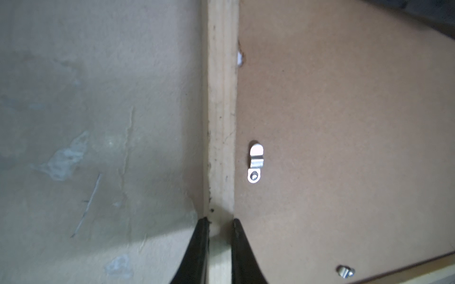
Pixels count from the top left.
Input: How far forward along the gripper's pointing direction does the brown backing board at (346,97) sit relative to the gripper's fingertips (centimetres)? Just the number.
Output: 4.7
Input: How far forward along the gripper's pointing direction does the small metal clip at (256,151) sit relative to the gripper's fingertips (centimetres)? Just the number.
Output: 2.5
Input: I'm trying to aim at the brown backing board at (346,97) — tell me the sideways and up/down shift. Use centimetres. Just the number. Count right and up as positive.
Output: [8.9, 6.2]
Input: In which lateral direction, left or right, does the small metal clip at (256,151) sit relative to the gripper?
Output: right
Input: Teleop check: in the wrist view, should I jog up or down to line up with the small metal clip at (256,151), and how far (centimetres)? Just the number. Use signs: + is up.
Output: 3.5
